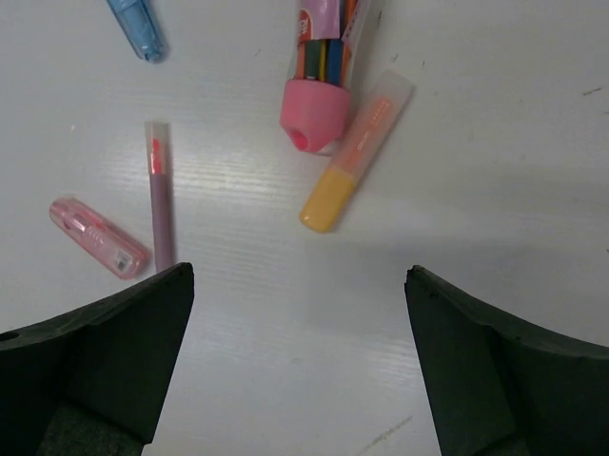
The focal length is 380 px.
| the yellow highlighter near (377, 116) forward distance from tips along the approach axis (inches) | 5.4 |
| the yellow highlighter near (377, 116) lateral position vs fingertips (inches; use signs: + is right) | 1.9 |
